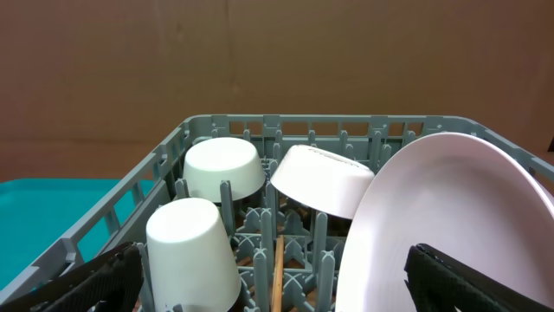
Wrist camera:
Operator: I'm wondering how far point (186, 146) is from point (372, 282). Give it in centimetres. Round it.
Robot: 36 centimeters
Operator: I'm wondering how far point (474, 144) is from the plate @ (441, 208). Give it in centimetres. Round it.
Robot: 6 centimeters
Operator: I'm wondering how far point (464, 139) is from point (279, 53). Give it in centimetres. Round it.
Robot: 46 centimeters
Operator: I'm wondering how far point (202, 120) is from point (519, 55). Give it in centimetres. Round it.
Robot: 60 centimeters
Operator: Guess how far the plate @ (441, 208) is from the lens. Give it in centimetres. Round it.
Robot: 19 centimeters
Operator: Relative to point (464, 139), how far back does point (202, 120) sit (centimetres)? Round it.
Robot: 36 centimeters
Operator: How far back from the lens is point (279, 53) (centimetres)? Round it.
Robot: 56 centimeters
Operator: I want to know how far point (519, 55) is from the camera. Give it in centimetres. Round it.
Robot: 51 centimeters
